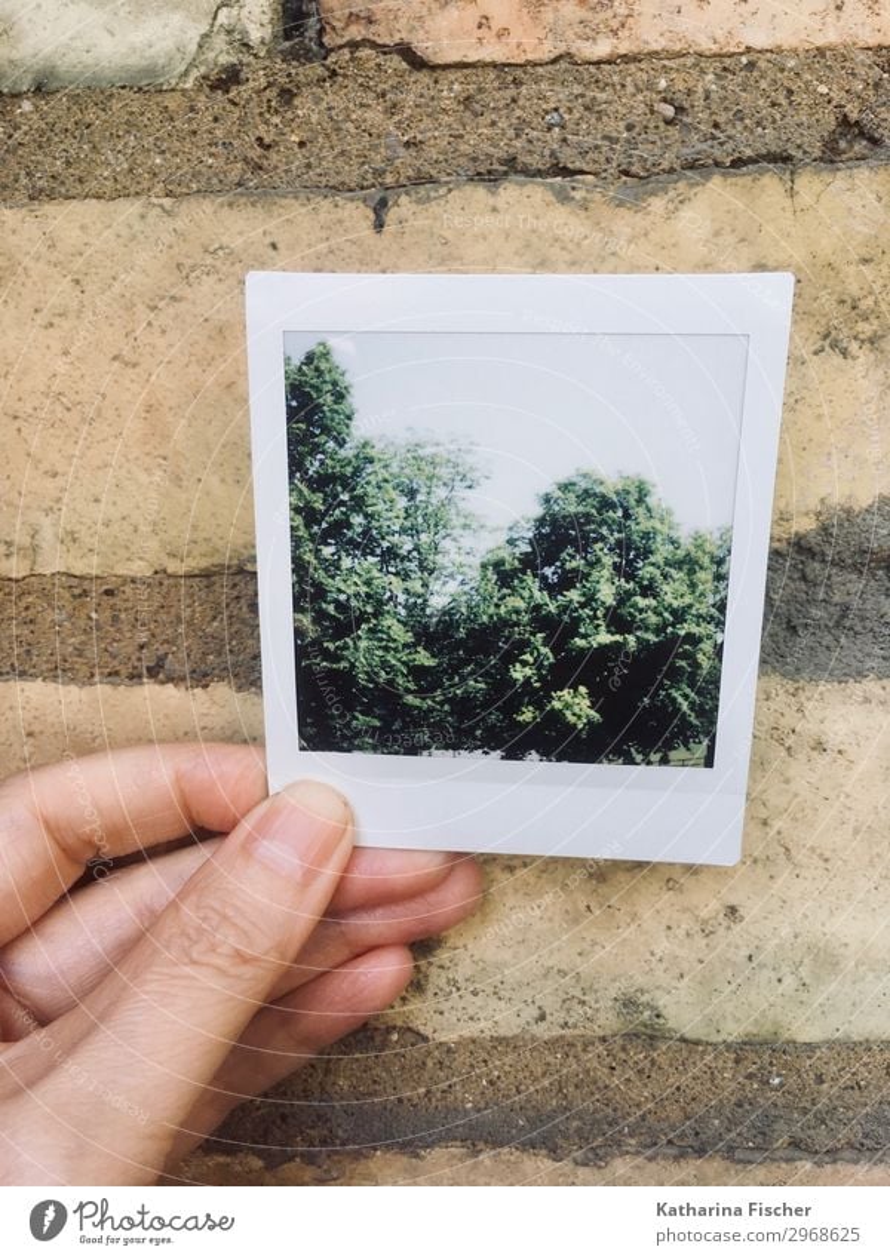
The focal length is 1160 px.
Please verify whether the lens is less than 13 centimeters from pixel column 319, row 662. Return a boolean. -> false
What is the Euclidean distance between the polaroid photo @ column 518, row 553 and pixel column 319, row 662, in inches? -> Approximately 1.3 inches.
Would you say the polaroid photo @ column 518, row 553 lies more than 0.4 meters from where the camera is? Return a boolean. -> false
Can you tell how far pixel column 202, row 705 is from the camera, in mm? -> Roughly 180 millimeters from the viewpoint.
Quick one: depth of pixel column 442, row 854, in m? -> 0.179 meters, roughly.
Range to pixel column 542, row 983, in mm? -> Looks like 183 millimeters.
